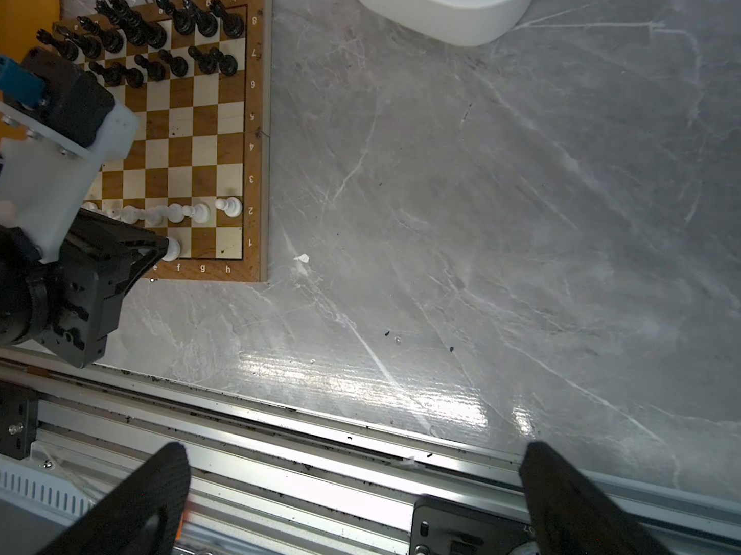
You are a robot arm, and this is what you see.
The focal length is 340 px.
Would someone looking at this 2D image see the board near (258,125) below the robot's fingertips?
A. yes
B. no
B
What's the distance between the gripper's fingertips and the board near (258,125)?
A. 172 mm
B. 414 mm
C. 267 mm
C
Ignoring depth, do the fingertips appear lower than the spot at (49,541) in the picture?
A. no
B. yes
A
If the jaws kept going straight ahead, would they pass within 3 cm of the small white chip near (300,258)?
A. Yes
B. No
B
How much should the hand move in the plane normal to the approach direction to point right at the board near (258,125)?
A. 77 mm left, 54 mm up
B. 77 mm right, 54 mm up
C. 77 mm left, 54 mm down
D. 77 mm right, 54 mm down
A
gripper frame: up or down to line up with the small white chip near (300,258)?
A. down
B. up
A
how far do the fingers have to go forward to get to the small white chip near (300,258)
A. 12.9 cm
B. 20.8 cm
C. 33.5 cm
B
